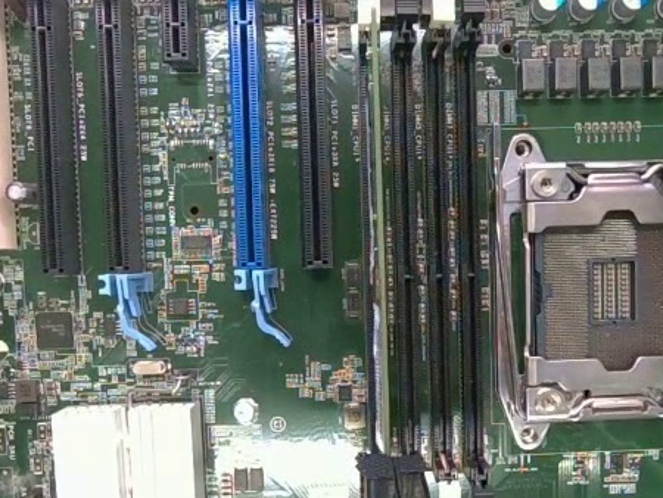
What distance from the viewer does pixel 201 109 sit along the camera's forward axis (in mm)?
194

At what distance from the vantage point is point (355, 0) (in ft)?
0.63

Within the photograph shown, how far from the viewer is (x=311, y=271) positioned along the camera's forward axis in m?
0.19

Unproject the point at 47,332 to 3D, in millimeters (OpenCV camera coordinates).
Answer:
(-93, 28, 194)

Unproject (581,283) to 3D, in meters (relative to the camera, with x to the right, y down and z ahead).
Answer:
(0.081, 0.011, 0.183)

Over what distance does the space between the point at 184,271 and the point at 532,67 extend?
0.426ft

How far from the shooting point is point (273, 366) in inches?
7.48

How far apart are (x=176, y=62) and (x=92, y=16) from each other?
3.4cm

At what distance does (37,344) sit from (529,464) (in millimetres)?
168

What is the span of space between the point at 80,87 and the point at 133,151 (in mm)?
27

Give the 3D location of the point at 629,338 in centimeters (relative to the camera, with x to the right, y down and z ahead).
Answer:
(9.8, 2.9, 18.2)

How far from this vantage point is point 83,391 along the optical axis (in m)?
0.19

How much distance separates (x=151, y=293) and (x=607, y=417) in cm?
15.5

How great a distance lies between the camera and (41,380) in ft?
0.63

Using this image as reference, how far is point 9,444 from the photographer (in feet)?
0.63

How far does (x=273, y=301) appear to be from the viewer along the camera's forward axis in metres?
0.19

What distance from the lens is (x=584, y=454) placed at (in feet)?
0.60

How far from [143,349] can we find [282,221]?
0.203 feet
